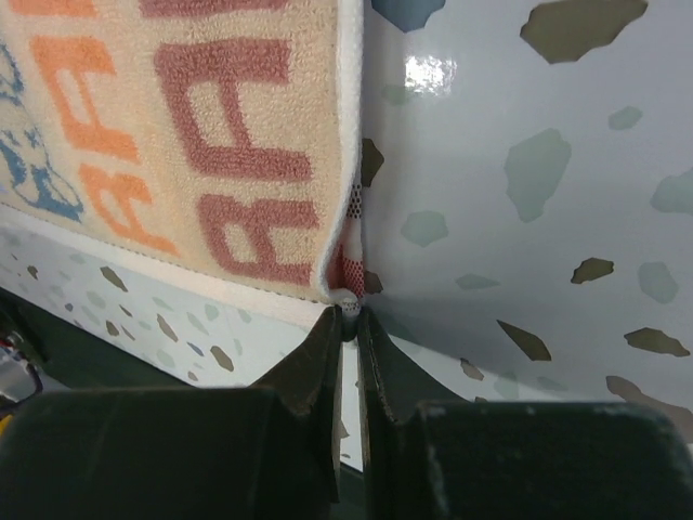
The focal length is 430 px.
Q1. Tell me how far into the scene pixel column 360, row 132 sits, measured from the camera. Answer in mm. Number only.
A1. 103

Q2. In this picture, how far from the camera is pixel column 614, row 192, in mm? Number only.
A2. 89

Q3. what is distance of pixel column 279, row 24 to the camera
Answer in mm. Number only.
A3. 93

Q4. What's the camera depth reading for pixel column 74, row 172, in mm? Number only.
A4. 167

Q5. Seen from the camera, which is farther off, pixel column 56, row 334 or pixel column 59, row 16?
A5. pixel column 56, row 334

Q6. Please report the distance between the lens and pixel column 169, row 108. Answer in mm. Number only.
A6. 119

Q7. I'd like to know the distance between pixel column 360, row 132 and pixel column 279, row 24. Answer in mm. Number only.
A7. 29

